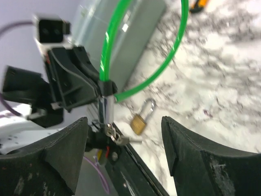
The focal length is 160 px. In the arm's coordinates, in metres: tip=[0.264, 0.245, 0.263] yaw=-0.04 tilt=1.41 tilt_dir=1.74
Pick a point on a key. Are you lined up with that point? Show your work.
Key: pixel (119, 139)
Going straight down, the gripper lands at: (232, 145)
Gap right in the image ≈ -0.079 m
Gap up in the image ≈ 0.000 m
Image right, in the arm's axes = (cos(yaw), sin(yaw)) = (cos(-0.04), sin(-0.04)) = (0.999, -0.040)
Image up, in the arm's axes = (-sin(yaw), cos(yaw)) = (0.040, 0.999)
Move = gap right × image right + gap up × image up = -0.079 × (0.999, -0.040) + 0.000 × (0.040, 0.999) = (-0.079, 0.003) m
Goal = tip + move = (0.264, 0.245) + (-0.079, 0.003) = (0.185, 0.248) m
Length of the move = √((-0.079)² + 0.003²) = 0.079 m
Lined up (within 0.02 m)? 0.079 ≥ 0.02, so no
